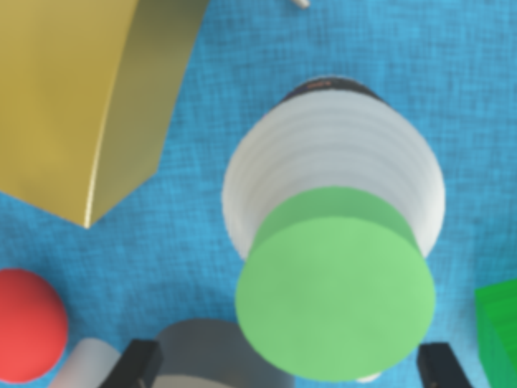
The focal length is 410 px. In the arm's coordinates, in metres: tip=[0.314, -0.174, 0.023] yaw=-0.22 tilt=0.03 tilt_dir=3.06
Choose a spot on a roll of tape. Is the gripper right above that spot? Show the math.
Roll of tape: pixel (230, 378)
Where the gripper would land: (296, 282)
Error right in the image ≈ -0.032 m
Error up in the image ≈ -0.046 m
Image right, in the arm's axes = (cos(yaw), sin(yaw)) = (cos(-0.22), sin(-0.22)) = (0.976, -0.218)
Image up, in the arm's axes = (-sin(yaw), cos(yaw)) = (0.218, 0.976)
Move = error right × image right + error up × image up = -0.032 × (0.976, -0.218) + (-0.046) × (0.218, 0.976) = (-0.041, -0.038) m
New position = tip + move = (0.314, -0.174) + (-0.041, -0.038) = (0.273, -0.212) m
Distance to move = √((-0.041)² + (-0.038)²) = 0.056 m
Lined up (within 0.02 m)? 0.056 ≥ 0.02, so no
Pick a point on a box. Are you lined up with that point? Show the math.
Box: pixel (80, 76)
Where the gripper would land: (296, 282)
Error right in the image ≈ -0.063 m
Error up in the image ≈ 0.098 m
Image right, in the arm's axes = (cos(yaw), sin(yaw)) = (cos(-0.22), sin(-0.22)) = (0.976, -0.218)
Image up, in the arm's axes = (-sin(yaw), cos(yaw)) = (0.218, 0.976)
Move = error right × image right + error up × image up = -0.063 × (0.976, -0.218) + 0.098 × (0.218, 0.976) = (-0.040, 0.109) m
New position = tip + move = (0.314, -0.174) + (-0.040, 0.109) = (0.274, -0.065) m
Distance to move = √((-0.040)² + 0.109²) = 0.116 m
Lined up (within 0.02 m)? 0.116 ≥ 0.02, so no
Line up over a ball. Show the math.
Ball: pixel (14, 326)
Where the gripper would land: (296, 282)
Error right in the image ≈ -0.147 m
Error up in the image ≈ -0.015 m
Image right, in the arm's axes = (cos(yaw), sin(yaw)) = (cos(-0.22), sin(-0.22)) = (0.976, -0.218)
Image up, in the arm's axes = (-sin(yaw), cos(yaw)) = (0.218, 0.976)
Move = error right × image right + error up × image up = -0.147 × (0.976, -0.218) + (-0.015) × (0.218, 0.976) = (-0.147, 0.017) m
New position = tip + move = (0.314, -0.174) + (-0.147, 0.017) = (0.167, -0.157) m
Distance to move = √((-0.147)² + 0.017²) = 0.148 m
Lined up before the move (within 0.02 m)? 0.148 ≥ 0.02, so no
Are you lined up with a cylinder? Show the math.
Cylinder: pixel (71, 387)
Where the gripper would land: (296, 282)
Error right in the image ≈ -0.133 m
Error up in the image ≈ -0.066 m
Image right, in the arm's axes = (cos(yaw), sin(yaw)) = (cos(-0.22), sin(-0.22)) = (0.976, -0.218)
Image up, in the arm's axes = (-sin(yaw), cos(yaw)) = (0.218, 0.976)
Move = error right × image right + error up × image up = -0.133 × (0.976, -0.218) + (-0.066) × (0.218, 0.976) = (-0.144, -0.035) m
New position = tip + move = (0.314, -0.174) + (-0.144, -0.035) = (0.170, -0.209) m
Distance to move = √((-0.144)² + (-0.035)²) = 0.148 m
Lined up (within 0.02 m)? 0.148 ≥ 0.02, so no
